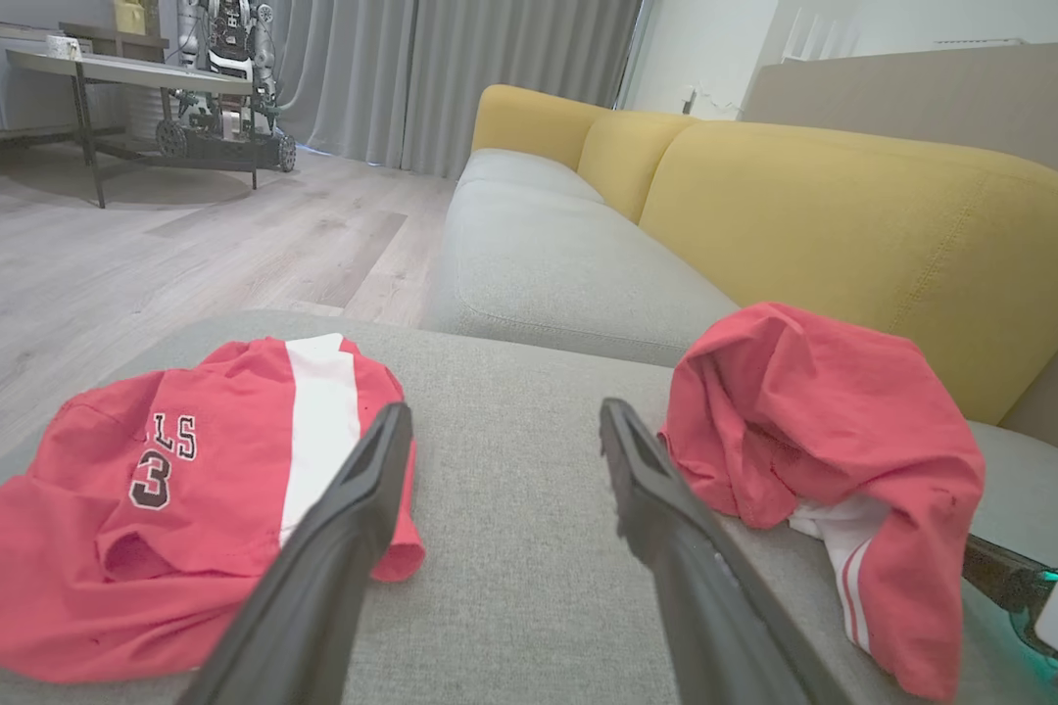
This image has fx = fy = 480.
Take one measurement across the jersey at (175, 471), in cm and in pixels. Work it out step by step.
True size ≈ 19.7 cm
Edge pixels: (23, 673), (274, 340)
Apparent size = √((274 - 23)² + (673 - 340)²) = 417 px
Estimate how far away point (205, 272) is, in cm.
133.6
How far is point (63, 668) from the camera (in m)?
0.162
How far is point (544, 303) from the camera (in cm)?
67.1
